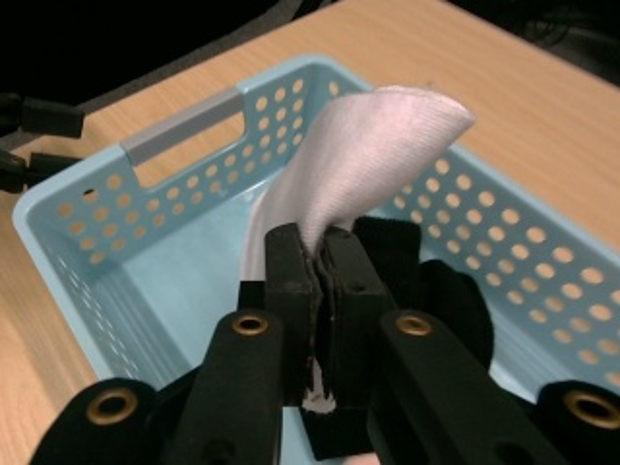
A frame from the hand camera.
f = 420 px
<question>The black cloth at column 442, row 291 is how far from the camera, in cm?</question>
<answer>25 cm</answer>
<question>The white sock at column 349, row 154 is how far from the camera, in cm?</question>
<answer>10 cm</answer>
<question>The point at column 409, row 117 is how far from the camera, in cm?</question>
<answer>10 cm</answer>
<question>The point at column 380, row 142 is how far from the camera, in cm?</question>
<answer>10 cm</answer>
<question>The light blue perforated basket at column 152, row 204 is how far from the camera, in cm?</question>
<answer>26 cm</answer>
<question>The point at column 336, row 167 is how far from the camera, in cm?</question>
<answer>10 cm</answer>
